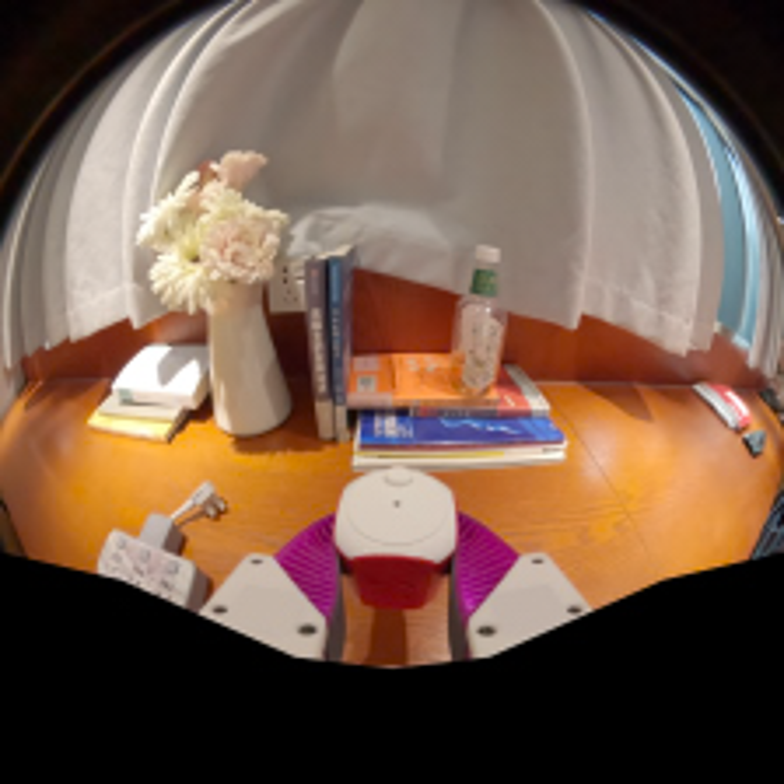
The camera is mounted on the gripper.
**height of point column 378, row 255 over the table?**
About 22.3 cm

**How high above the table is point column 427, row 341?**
About 7.5 cm

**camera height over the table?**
About 27.5 cm

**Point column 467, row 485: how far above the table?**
About 0.0 cm

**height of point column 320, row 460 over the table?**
About 0.0 cm

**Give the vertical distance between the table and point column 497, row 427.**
About 2.5 cm

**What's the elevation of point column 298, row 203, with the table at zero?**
About 31.5 cm

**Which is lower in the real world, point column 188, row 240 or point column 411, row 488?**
Point column 411, row 488

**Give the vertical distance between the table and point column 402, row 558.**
About 16.9 cm

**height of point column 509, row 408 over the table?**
About 3.8 cm

